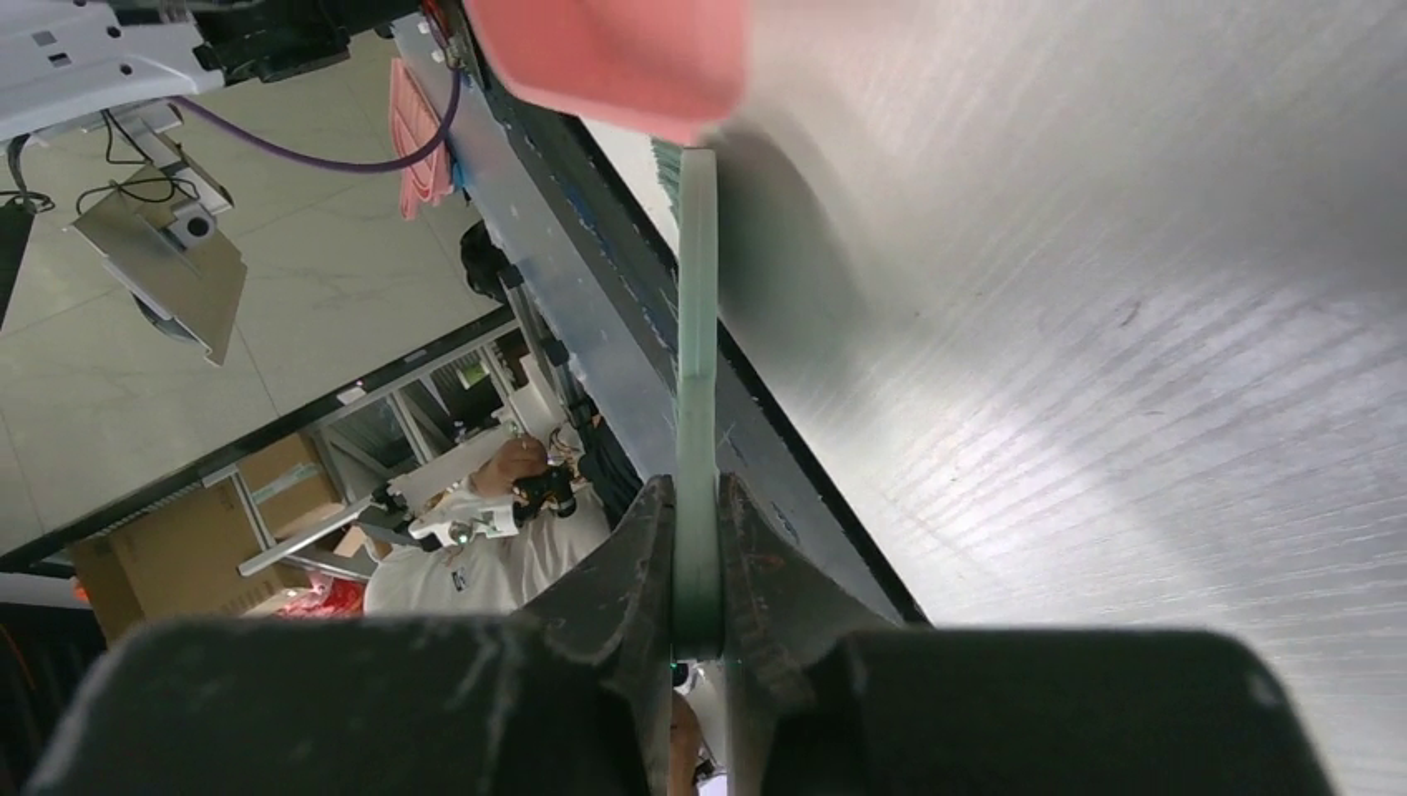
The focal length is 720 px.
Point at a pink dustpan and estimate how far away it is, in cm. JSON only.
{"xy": [588, 45], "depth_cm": 20.1}
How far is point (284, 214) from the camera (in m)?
2.783
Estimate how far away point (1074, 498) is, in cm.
15.1
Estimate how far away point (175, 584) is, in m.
2.414
